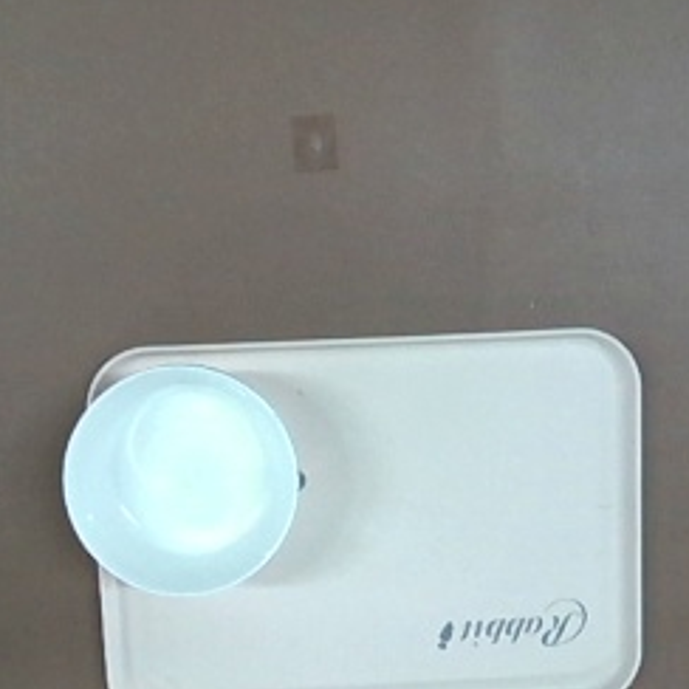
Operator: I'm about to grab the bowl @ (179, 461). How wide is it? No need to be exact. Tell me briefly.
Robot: The true width of the bowl @ (179, 461) is 12 cm.
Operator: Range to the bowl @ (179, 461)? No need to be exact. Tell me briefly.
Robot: The estimated depth of the bowl @ (179, 461) from the camera is 59 cm.
